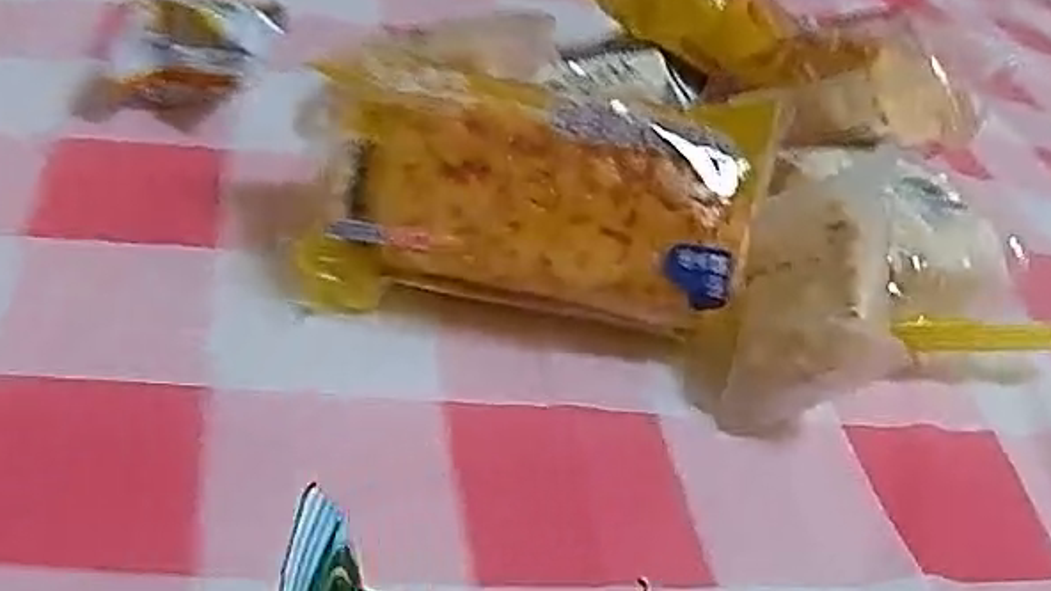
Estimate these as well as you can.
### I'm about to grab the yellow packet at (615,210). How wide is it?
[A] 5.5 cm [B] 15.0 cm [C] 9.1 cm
A

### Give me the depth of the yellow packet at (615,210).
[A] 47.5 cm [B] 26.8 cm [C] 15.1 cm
B

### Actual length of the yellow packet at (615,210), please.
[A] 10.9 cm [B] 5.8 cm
A

